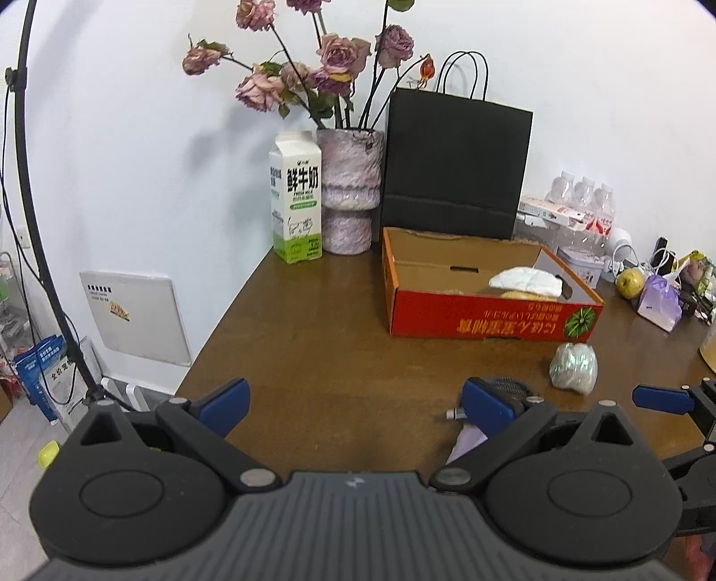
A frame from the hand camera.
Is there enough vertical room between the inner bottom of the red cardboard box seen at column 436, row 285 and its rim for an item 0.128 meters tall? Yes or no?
No
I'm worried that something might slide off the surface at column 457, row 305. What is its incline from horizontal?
Approx. 86°
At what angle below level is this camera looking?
Approx. 30°
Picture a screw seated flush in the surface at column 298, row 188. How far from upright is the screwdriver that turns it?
Approx. 89°
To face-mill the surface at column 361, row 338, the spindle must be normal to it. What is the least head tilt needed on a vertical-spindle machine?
Approx. 0°
